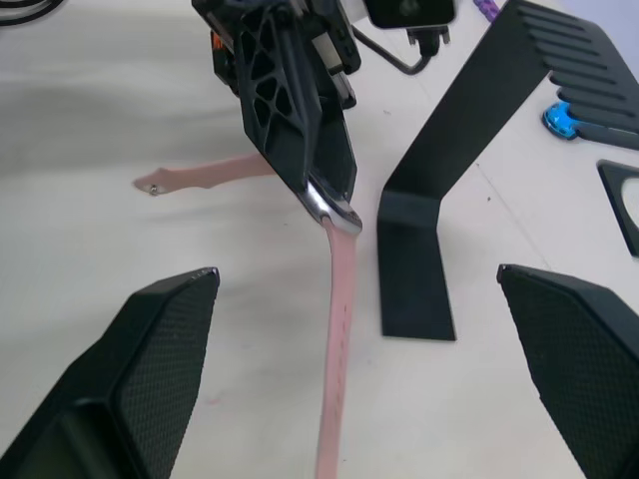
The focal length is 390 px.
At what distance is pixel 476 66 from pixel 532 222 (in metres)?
0.209

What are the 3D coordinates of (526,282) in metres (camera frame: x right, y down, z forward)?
(0.047, 0.010, 0.089)

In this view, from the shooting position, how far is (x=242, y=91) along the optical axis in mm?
132

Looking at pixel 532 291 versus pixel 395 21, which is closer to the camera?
pixel 532 291

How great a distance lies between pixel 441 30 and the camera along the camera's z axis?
7.49 inches

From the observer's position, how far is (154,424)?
65 millimetres

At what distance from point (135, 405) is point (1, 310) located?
0.222 meters

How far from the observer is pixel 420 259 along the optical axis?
307mm

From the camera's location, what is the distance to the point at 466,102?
228mm

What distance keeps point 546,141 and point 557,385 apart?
17.53 inches

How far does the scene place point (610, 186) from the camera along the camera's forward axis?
0.423 m

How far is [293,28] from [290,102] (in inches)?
1.23

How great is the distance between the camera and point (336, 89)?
18.0 cm

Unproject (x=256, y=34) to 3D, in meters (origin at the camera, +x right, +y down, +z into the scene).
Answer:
(-0.023, -0.072, 0.135)

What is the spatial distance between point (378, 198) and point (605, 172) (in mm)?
291

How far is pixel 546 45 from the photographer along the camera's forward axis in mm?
181

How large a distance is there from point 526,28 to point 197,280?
189 mm

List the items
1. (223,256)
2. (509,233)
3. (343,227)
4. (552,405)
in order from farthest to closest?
1. (509,233)
2. (223,256)
3. (343,227)
4. (552,405)

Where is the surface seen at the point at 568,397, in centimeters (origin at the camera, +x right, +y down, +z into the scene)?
(4.7, 3.0, 7.5)

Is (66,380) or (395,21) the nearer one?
(66,380)

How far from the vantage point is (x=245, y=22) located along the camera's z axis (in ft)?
0.455

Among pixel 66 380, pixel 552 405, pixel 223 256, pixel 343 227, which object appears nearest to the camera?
pixel 66 380
